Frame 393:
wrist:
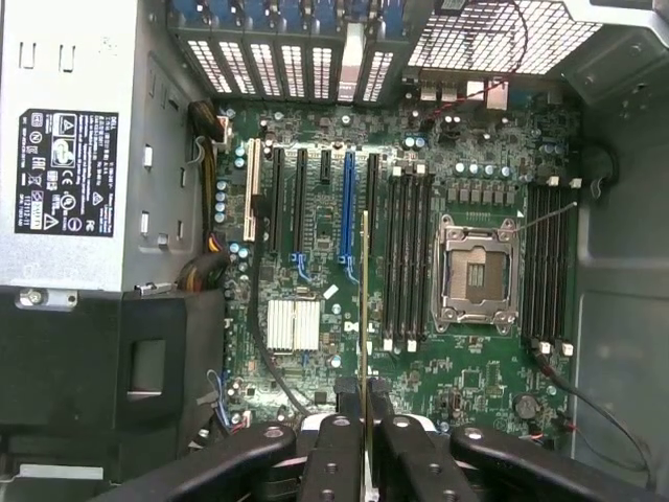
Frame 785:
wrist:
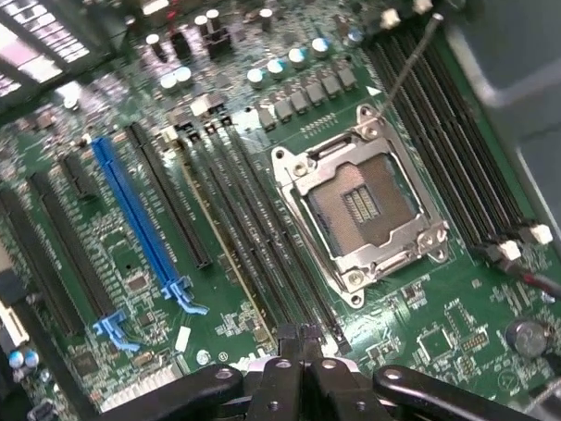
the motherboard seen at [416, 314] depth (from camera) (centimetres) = 21
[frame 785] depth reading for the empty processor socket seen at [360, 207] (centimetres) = 21
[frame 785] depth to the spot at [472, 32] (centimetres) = 20
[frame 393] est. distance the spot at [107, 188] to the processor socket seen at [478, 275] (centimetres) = 29
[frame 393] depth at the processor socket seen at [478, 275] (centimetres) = 36
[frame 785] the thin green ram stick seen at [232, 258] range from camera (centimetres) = 21
